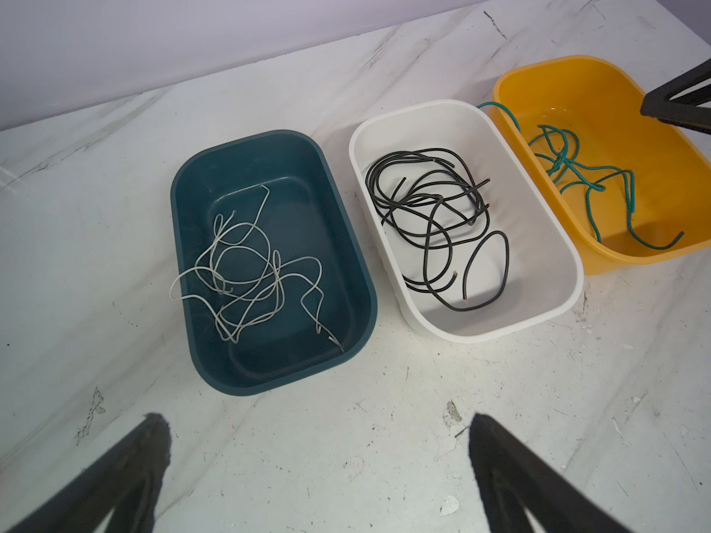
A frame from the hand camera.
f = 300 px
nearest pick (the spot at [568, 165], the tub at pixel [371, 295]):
The tub at pixel [371, 295]
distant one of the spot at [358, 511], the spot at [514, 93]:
The spot at [514, 93]
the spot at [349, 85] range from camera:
44.5 cm
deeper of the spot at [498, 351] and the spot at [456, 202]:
The spot at [456, 202]
